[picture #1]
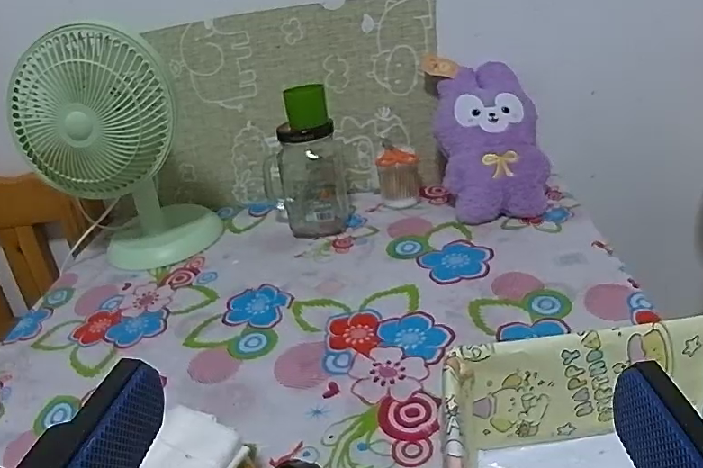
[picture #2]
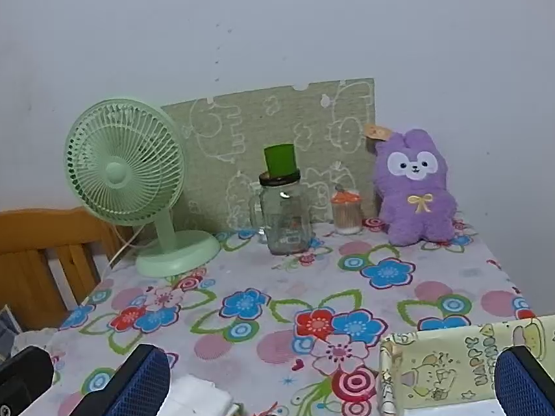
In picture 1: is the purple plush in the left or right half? Right.
